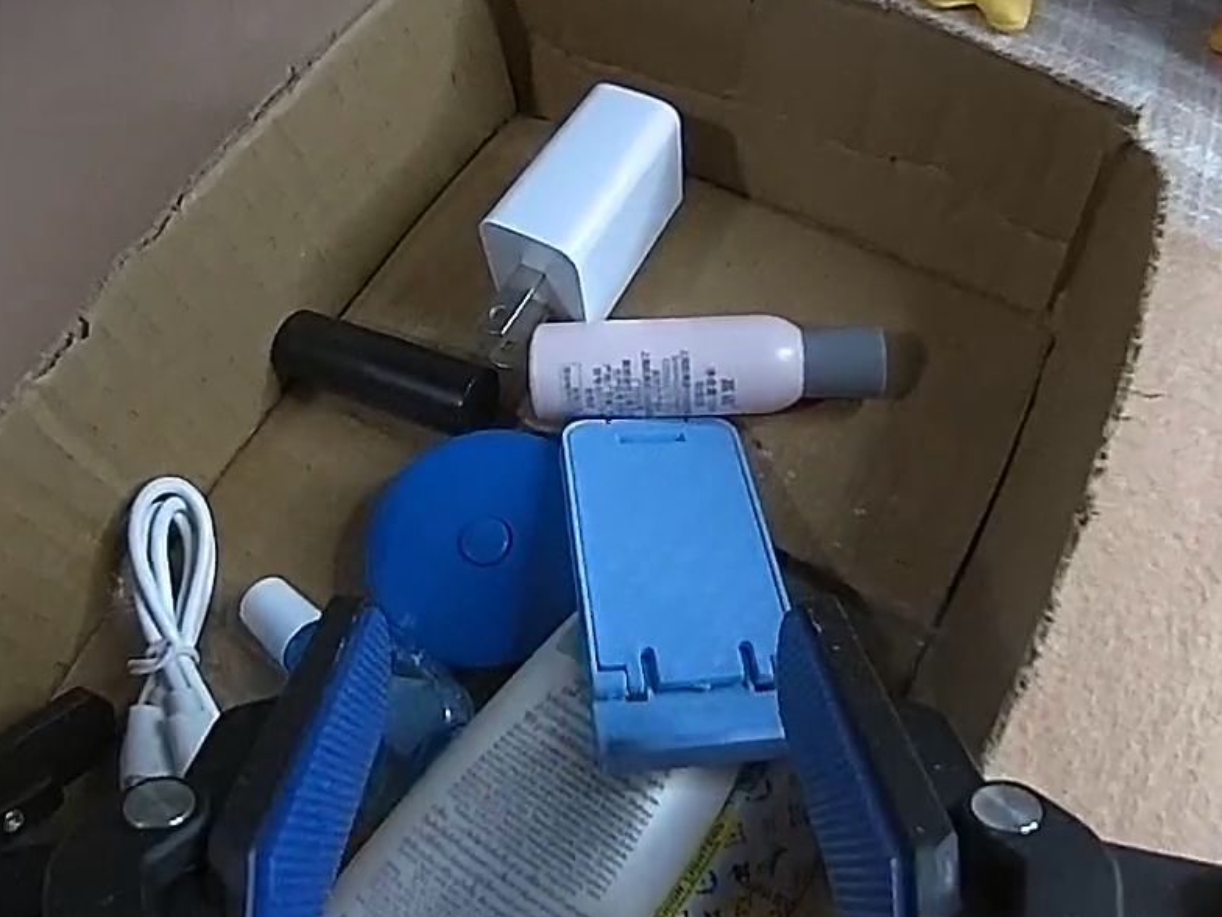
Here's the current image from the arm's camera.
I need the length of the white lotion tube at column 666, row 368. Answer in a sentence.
Taking its longest dimension, the white lotion tube at column 666, row 368 measures about 2.8 inches.

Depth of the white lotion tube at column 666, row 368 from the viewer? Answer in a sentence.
From the lens, the white lotion tube at column 666, row 368 is about 7.4 inches away.

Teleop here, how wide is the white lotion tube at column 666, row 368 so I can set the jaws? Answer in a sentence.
The estimated width of the white lotion tube at column 666, row 368 is 0.8 inches.

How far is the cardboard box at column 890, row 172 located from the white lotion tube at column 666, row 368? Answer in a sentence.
The segment joining the cardboard box at column 890, row 172 and the white lotion tube at column 666, row 368 has a length of 2.8 inches.

